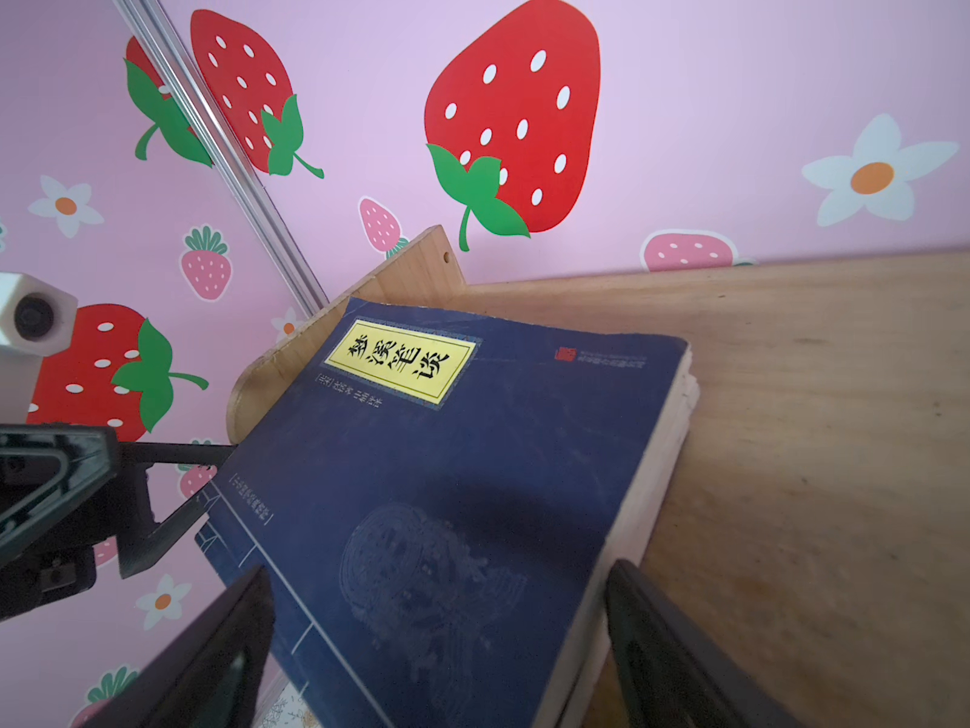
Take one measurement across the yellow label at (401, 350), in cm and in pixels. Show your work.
Real size ≈ 2.9 cm
Endpoints: (388, 387), (409, 330)
Size in the image = √((409 - 388)² + (387 - 330)²) = 61 px
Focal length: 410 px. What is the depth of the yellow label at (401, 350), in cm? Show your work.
Depth = focal length × real size / size in the image = 410 × 2.9 / 61 = 19.5 cm
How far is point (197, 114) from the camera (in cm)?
55.9
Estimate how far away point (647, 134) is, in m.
0.310
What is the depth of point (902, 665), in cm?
8.0
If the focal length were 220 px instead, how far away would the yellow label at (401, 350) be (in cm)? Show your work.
Depth = focal length × real size / size in the image = 220 × 2.9 / 61 = 10.5 cm
